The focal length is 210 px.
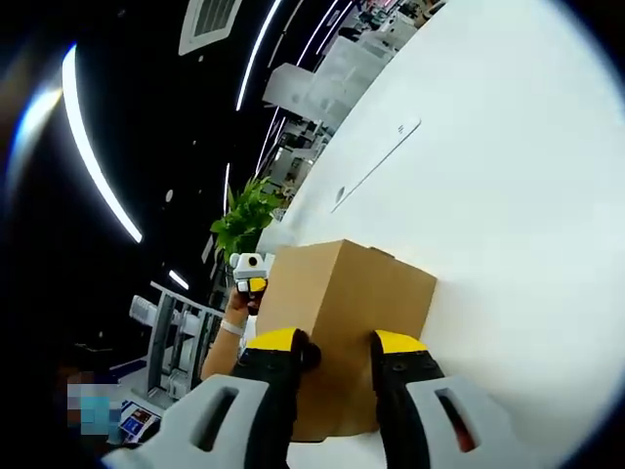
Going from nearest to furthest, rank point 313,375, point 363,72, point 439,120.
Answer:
point 313,375 → point 439,120 → point 363,72

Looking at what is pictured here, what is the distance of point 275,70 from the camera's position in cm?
339.0

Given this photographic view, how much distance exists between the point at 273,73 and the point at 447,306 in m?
5.181

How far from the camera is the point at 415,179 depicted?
7.67 inches

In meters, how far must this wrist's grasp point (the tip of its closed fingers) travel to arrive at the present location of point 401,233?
0.106

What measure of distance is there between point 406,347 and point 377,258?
0.053 meters

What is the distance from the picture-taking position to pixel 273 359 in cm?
7.6

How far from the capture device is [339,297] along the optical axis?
0.107 meters

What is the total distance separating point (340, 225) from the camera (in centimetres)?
35.1

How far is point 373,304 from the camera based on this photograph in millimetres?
112

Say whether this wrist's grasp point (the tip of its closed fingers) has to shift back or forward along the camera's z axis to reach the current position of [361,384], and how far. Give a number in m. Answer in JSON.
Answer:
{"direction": "back", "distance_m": 0.027}

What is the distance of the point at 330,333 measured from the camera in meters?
0.101

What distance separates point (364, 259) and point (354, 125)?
53.0 centimetres

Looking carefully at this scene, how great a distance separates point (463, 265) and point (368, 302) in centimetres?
6.9

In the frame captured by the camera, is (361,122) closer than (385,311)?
No

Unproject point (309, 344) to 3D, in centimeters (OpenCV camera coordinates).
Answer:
(-0.9, 5.5, 9.6)

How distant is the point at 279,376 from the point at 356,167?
14.65 inches

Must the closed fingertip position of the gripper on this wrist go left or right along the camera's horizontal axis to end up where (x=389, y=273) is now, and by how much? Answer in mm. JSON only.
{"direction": "right", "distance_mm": 26}

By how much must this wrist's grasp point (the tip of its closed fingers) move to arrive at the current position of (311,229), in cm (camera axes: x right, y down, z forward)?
(-5.3, -7.9, 40.5)

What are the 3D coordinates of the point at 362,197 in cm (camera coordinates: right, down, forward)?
(5.4, -6.1, 30.4)

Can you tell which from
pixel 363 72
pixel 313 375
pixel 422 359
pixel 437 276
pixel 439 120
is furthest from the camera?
pixel 363 72

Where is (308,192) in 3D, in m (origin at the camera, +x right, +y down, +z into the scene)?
(-0.077, -0.181, 0.806)

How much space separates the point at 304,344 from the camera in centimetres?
9.6

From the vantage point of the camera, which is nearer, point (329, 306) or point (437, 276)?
point (329, 306)

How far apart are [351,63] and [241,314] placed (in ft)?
3.854

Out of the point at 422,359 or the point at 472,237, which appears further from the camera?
the point at 472,237

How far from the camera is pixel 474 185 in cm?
12.1
